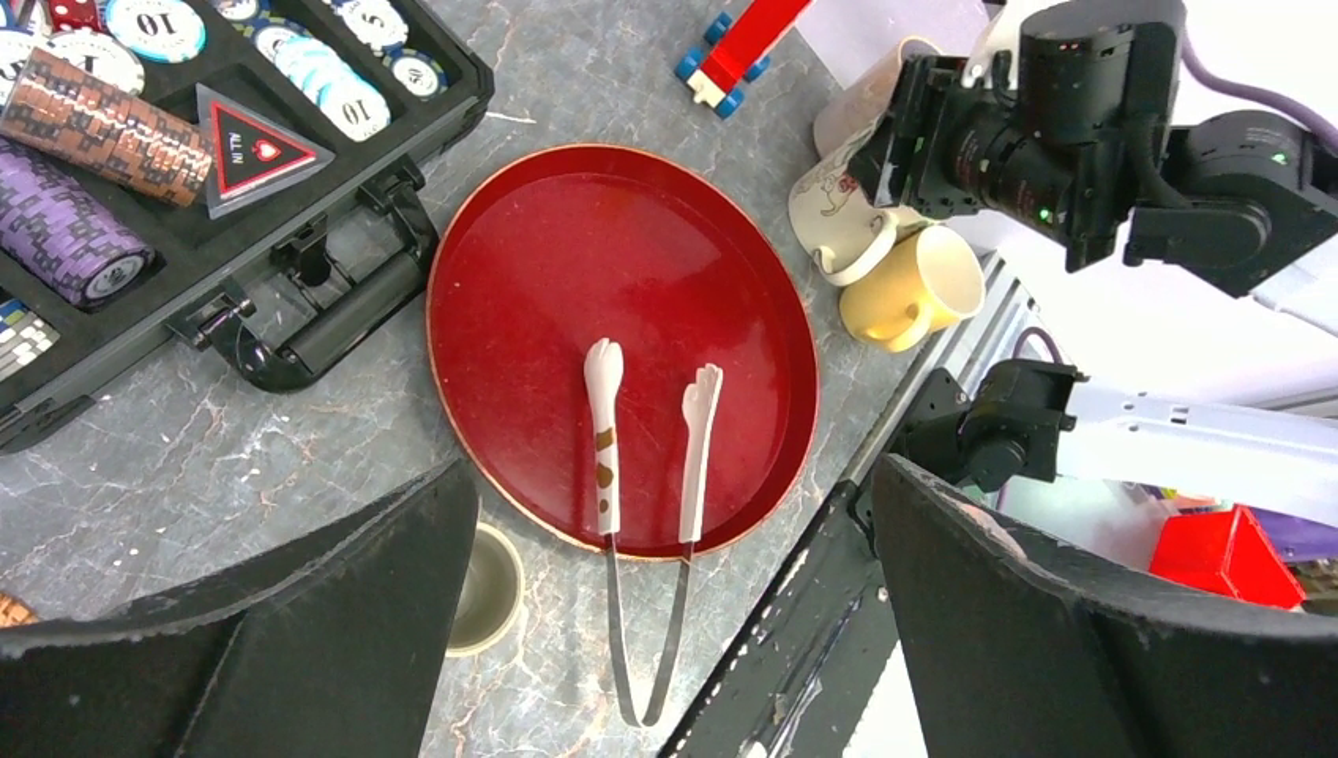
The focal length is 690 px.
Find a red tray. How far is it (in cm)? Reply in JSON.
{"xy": [597, 245], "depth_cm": 50.2}
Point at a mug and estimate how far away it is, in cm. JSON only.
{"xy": [922, 291], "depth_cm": 52.7}
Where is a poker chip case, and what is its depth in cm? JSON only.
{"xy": [188, 300], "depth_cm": 31.7}
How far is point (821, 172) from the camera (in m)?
0.590
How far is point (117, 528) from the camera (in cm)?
32.3
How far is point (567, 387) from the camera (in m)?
0.460
